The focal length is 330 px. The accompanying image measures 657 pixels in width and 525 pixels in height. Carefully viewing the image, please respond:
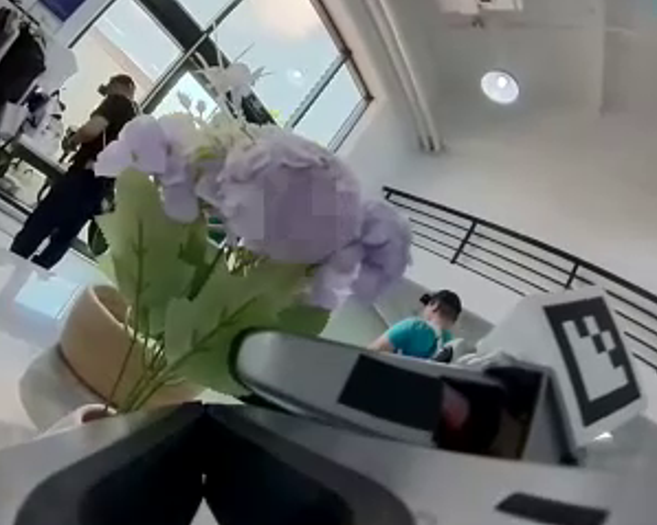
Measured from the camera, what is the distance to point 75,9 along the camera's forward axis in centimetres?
171.3

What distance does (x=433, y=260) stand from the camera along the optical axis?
16.836 feet

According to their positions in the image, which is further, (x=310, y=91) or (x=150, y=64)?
(x=310, y=91)

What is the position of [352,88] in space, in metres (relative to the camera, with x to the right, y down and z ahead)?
(0.505, -2.661, 4.985)

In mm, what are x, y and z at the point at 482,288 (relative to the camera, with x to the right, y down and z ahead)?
(2106, 361, 4731)

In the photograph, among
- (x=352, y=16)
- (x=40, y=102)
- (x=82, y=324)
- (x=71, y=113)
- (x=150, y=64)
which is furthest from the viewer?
(x=352, y=16)

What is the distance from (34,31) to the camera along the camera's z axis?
144.8cm

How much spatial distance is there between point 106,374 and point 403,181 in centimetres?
602.4

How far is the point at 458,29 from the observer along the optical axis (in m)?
4.654

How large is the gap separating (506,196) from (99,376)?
5.731 metres

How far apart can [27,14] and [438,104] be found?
628.9 cm

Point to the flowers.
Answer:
(255,198)

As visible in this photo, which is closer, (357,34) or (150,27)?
(150,27)

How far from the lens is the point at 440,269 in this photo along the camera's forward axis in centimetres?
504.7

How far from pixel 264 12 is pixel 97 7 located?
2099mm

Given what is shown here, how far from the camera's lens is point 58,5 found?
62.37 inches

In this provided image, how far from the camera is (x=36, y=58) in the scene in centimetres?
151.5

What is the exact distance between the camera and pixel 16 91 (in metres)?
1.506
